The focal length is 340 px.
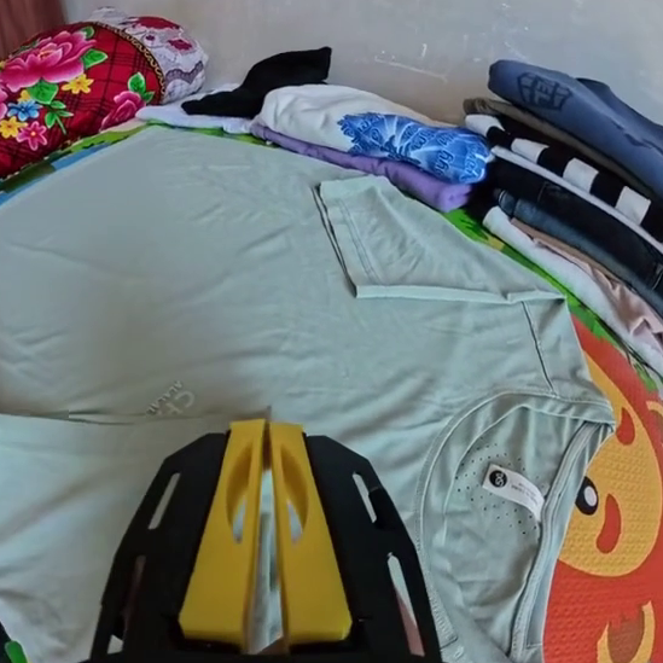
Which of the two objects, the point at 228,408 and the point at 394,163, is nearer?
the point at 228,408

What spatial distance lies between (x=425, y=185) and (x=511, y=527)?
1.681 ft

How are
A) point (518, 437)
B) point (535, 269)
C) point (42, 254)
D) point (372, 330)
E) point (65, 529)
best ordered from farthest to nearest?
point (535, 269) > point (42, 254) > point (372, 330) > point (518, 437) > point (65, 529)

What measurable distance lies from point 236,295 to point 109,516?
250 millimetres

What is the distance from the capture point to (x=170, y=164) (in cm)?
60.8

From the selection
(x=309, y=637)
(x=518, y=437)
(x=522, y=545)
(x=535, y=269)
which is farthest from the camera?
(x=535, y=269)

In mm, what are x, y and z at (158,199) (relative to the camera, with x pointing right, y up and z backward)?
(-266, 230, -503)

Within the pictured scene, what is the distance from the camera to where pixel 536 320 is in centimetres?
40.7

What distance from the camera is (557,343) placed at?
385mm

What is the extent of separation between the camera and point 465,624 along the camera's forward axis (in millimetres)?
169

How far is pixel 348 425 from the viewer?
26.8 cm

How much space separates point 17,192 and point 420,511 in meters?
0.977

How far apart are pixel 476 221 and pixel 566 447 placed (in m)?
0.421

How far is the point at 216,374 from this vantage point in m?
0.286

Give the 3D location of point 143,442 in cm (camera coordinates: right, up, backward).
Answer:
(-15.0, -8.3, -23.2)

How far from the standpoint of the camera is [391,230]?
477 mm

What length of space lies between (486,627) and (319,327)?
11.55 inches

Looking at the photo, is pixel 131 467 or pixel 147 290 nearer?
pixel 131 467

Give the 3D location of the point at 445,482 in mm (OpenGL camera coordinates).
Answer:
(93, -111, -242)

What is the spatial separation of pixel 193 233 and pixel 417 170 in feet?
1.221

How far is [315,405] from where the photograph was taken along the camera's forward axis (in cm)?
27.8

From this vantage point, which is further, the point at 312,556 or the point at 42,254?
the point at 42,254

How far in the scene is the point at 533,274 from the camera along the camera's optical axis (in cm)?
46.7
